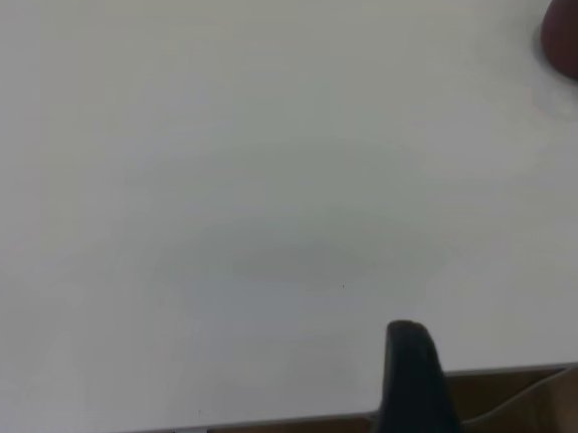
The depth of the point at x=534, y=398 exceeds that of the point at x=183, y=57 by 49.8 cm.
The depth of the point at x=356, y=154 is 50.7 cm.
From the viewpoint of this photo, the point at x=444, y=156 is 50.1 cm away.
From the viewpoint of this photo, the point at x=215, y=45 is 56.6 cm away.
